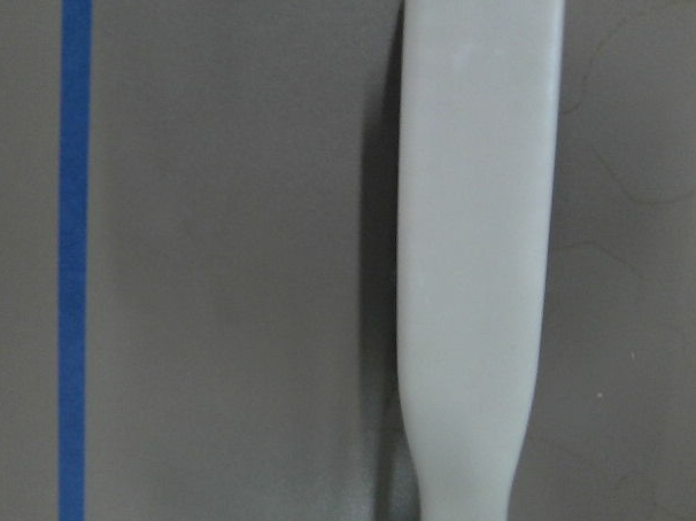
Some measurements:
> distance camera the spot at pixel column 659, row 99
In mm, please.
Approximately 183 mm
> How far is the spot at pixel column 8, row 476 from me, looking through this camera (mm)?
Approximately 201 mm
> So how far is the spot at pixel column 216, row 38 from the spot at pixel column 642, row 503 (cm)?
Approximately 23.6 cm
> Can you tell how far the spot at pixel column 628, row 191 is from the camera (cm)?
Approximately 18.8 cm
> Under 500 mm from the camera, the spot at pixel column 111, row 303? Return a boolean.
True
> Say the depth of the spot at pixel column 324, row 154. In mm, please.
Approximately 184 mm
